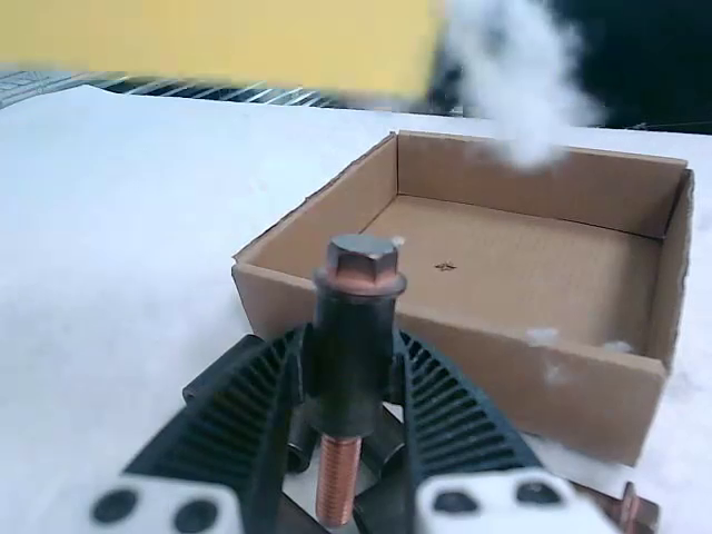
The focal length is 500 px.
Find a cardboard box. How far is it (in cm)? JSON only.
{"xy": [572, 247], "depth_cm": 26.7}
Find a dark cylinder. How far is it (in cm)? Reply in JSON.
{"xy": [384, 445], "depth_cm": 16.3}
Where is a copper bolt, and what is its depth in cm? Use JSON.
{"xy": [339, 455], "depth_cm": 12.3}
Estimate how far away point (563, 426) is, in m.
0.167
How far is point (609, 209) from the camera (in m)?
0.269
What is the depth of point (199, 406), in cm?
9.5
